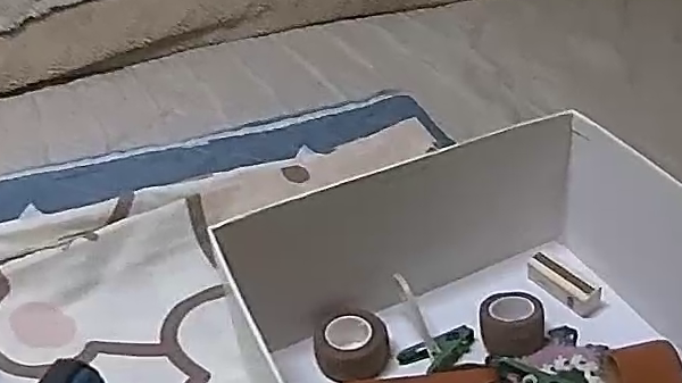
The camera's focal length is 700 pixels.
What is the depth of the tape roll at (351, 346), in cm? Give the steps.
Actual size: about 4.7 cm
Edges: (313, 350), (389, 339)
Size in the image = sqrt((389 - 313)^2 + (350 - 339)^2) = 77 px
Depth = focal length * actual size / size in the image = 700 * 4.7 / 77 = 42.7 cm
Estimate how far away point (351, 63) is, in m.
0.836
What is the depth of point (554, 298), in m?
0.484
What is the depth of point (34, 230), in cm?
48.1
